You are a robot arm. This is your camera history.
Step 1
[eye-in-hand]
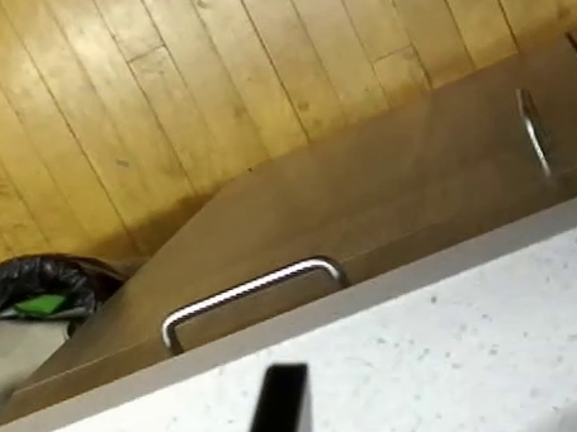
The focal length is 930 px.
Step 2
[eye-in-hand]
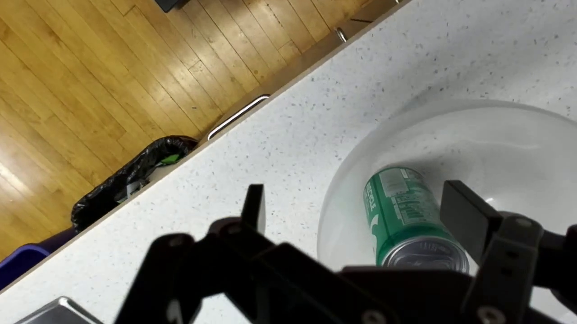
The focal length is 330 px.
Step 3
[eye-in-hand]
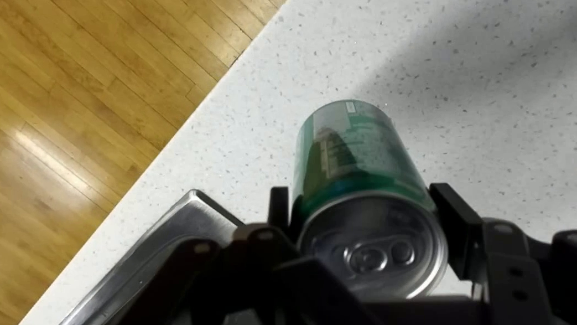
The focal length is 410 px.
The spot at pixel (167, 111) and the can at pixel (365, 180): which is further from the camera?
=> The spot at pixel (167, 111).
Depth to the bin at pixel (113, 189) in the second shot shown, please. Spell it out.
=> Seventy-five centimetres.
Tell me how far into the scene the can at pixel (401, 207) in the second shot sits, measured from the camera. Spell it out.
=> Twenty-four centimetres.
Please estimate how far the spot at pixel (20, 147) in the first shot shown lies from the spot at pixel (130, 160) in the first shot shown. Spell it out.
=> Fifteen centimetres.
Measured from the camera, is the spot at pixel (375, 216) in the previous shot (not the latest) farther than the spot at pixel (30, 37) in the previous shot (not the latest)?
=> No.
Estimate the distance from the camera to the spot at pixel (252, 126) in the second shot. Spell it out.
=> Twenty-nine centimetres.
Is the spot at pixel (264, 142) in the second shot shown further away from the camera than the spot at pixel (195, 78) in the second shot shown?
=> No.
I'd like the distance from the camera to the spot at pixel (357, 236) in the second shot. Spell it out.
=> Thirty-two centimetres.
